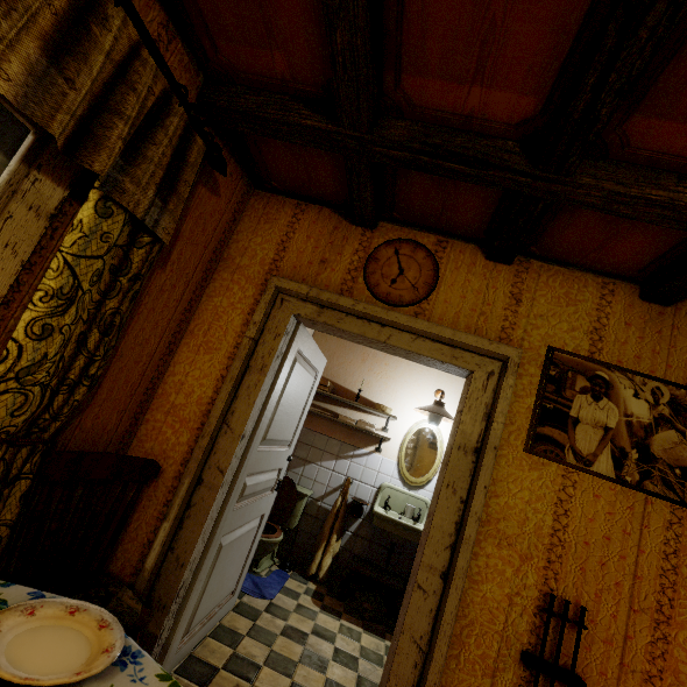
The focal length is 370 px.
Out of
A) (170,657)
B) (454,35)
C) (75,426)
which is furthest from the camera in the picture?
(170,657)

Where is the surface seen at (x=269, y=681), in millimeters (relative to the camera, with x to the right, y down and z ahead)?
(-460, 2102, 2350)

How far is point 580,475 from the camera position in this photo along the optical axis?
1.87 metres

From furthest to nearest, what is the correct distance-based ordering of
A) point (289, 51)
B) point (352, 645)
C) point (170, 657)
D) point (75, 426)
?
point (352, 645) > point (170, 657) > point (75, 426) > point (289, 51)

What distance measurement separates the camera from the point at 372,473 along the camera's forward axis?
14.7 ft

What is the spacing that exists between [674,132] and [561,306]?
0.98 m

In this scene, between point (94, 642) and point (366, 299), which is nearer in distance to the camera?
point (94, 642)

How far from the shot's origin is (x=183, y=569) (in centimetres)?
194

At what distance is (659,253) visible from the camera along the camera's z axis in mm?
1852

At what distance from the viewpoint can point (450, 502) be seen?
1895 mm

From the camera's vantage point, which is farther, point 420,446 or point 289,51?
point 420,446

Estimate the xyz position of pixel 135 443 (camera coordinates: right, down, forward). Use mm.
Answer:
(-1197, 571, 2160)

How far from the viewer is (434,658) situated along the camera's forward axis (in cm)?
170

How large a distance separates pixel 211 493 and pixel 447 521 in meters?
1.25

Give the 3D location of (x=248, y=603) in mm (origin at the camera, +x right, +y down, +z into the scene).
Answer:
(-792, 2167, 3142)

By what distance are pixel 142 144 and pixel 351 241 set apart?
127 centimetres

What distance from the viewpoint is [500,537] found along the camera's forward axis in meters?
1.84

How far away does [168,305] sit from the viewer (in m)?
2.09

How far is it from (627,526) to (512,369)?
0.89 m

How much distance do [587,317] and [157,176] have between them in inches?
88.4

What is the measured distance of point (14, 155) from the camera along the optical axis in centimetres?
123

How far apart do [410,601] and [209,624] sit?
5.04 ft

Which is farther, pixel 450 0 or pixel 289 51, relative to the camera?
pixel 289 51
